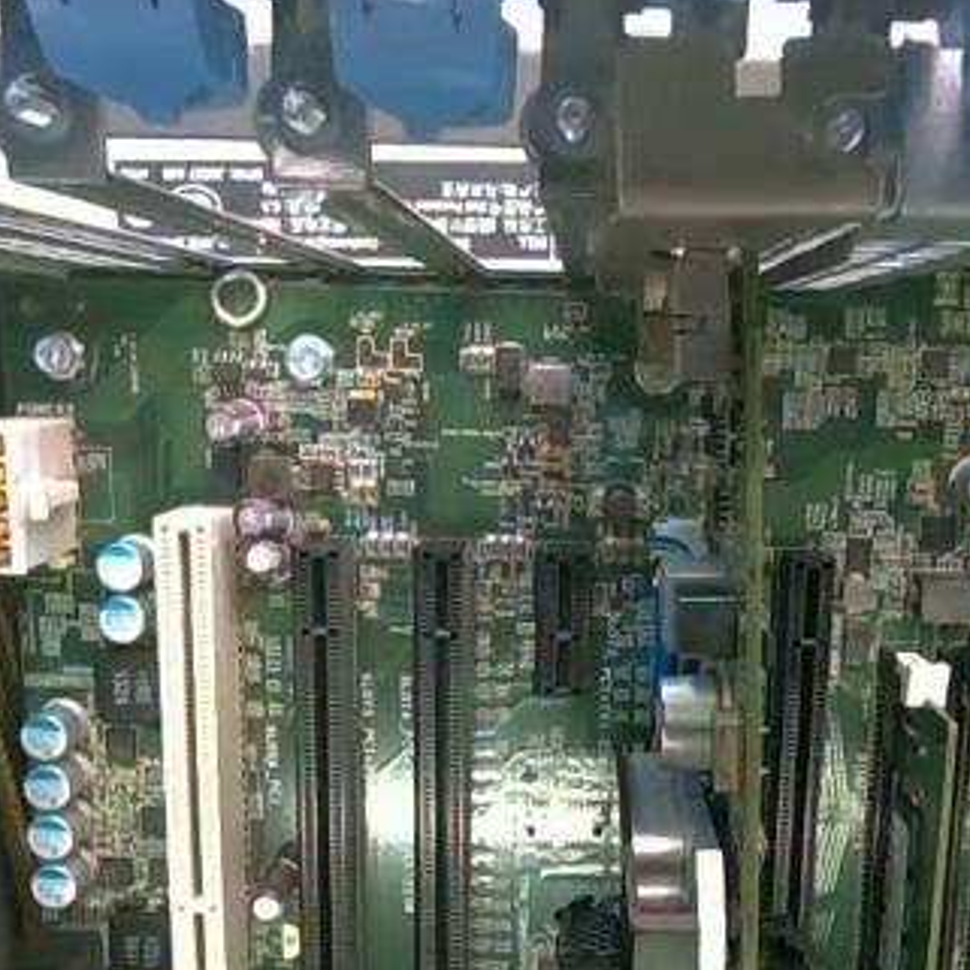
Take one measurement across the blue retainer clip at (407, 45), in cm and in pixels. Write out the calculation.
Physical size: about 1.2 cm
Edges: (330, 45), (518, 45)
Apparent size = 518 - 330 = 188 px
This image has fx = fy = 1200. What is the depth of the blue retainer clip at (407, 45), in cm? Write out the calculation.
Depth = focal length * physical size / apparent size = 1200 * 1.2 / 188 = 7.7 cm
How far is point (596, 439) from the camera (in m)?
0.202
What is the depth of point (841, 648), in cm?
20.9
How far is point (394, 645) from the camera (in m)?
0.207
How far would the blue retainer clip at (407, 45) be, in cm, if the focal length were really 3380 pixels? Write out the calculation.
Depth = focal length * physical size / apparent size = 3380 * 1.2 / 188 = 21.6 cm
